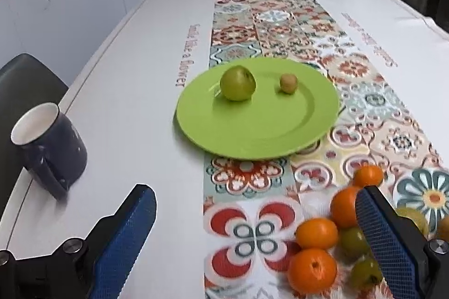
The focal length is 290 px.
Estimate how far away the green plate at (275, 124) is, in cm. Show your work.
Physical size: about 21.2 cm
Edge pixels: (176, 108), (337, 108)
Apparent size = 337 - 176 = 161 px
Distance = focal length * physical size / apparent size = 290 * 21.2 / 161 = 38.2 cm
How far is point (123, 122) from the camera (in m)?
0.394
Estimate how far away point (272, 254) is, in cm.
23.6
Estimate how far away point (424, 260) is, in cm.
6.4
